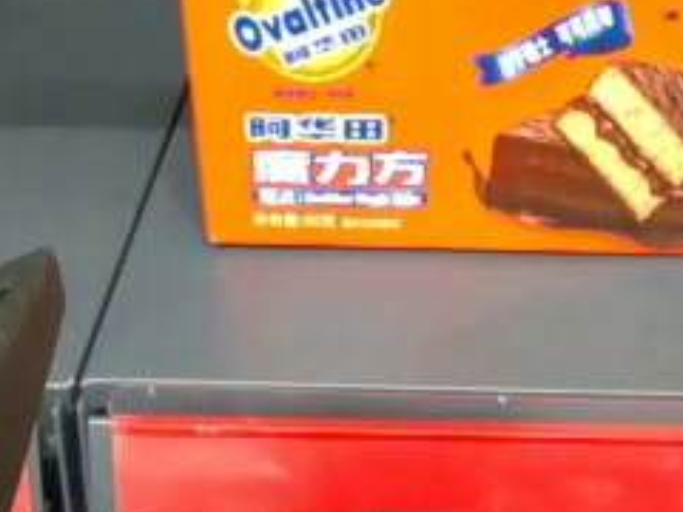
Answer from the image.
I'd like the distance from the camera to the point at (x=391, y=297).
10.4 in
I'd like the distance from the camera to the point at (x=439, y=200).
10.6 in
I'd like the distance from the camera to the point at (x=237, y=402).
9.3 in
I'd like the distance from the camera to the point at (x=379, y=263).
10.9 in
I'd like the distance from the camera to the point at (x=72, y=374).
9.5 in
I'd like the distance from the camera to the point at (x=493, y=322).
10.1 in
